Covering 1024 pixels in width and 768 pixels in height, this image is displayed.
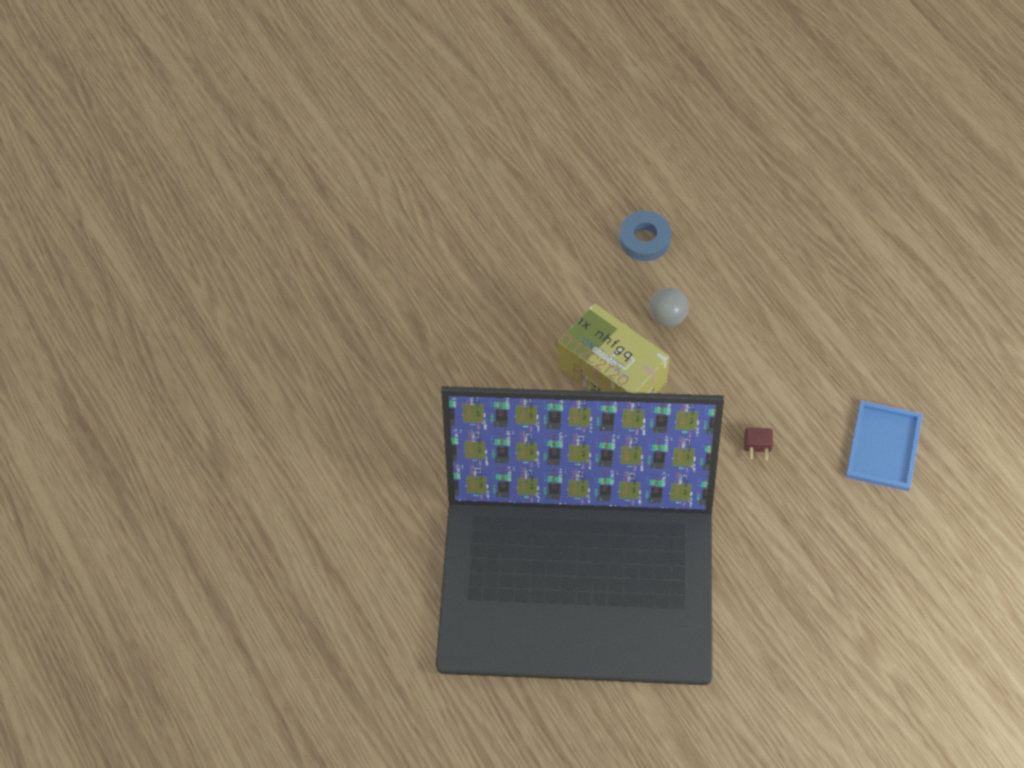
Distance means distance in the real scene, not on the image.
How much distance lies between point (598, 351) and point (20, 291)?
806mm

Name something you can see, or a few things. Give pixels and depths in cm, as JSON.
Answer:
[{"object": "tray", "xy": [884, 446], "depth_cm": 205.7}]

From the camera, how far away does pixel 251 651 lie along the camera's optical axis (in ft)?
6.422

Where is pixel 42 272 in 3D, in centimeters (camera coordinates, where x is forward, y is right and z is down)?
(223.1, -64.9, -15.4)

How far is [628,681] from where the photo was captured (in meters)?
1.919

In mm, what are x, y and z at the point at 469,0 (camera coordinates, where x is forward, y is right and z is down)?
(2441, -64, -580)

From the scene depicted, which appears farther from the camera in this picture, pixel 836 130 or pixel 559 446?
pixel 836 130

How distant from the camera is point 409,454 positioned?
6.817 ft

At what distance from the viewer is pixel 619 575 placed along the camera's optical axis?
1975 mm

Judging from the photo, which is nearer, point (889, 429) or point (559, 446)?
point (559, 446)

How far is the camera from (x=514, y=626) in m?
1.949

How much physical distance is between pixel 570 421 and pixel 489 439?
103 millimetres

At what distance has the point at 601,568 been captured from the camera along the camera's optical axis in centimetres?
198.0

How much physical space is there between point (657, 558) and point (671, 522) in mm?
52

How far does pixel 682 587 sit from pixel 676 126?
71.0 centimetres

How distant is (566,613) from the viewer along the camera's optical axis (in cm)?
195.5

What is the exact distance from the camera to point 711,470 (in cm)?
195.5
